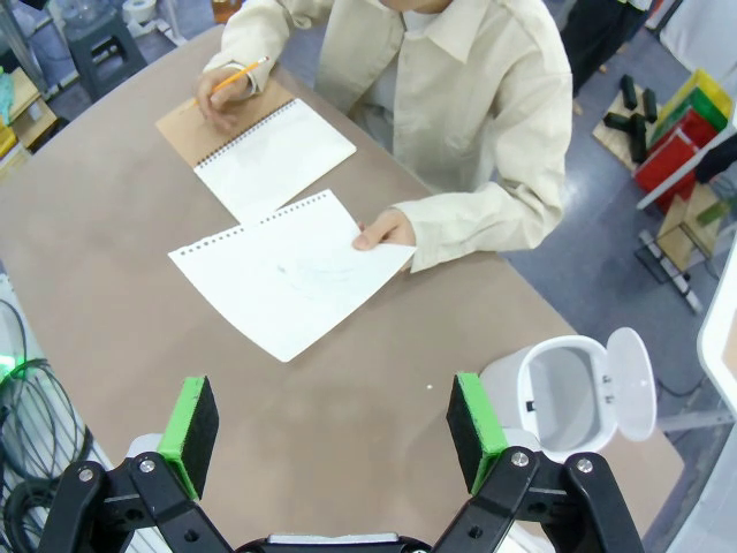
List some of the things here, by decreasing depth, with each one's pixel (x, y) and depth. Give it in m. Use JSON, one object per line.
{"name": "black plastic part", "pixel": [650, 101], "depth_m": 1.919}
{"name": "black plastic part", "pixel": [630, 100], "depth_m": 1.907}
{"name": "black plastic part", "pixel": [618, 122], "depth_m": 1.838}
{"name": "black plastic part", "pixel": [638, 143], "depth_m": 1.788}
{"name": "red plastic bin", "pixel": [677, 149], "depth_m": 1.469}
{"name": "gray plastic stool", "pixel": [85, 43], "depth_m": 1.318}
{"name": "spiral notebook", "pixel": [278, 146], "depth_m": 0.605}
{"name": "white trash bin", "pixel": [574, 393], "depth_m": 0.469}

